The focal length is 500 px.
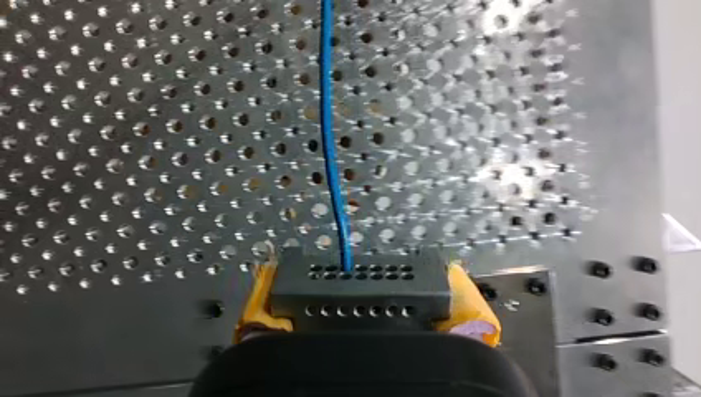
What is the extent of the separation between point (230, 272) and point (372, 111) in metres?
0.13

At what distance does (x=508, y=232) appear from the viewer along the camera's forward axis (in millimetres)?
310

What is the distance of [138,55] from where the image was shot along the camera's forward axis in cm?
29.6

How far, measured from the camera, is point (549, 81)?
0.30 m

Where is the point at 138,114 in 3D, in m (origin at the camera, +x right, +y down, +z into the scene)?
(-0.129, -0.058, 0.300)

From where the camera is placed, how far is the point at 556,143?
0.997ft

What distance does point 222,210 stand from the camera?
307 millimetres

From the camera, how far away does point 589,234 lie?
0.31 meters

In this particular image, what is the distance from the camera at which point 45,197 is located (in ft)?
1.00

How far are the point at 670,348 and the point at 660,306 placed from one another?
0.03m

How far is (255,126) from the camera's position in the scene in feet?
0.99

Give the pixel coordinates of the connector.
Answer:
(361,286)

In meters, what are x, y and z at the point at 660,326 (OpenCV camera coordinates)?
(0.195, 0.072, 0.316)

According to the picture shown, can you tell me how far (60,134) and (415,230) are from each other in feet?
0.73

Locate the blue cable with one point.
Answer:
[329, 149]

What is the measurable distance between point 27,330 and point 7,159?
0.11 m
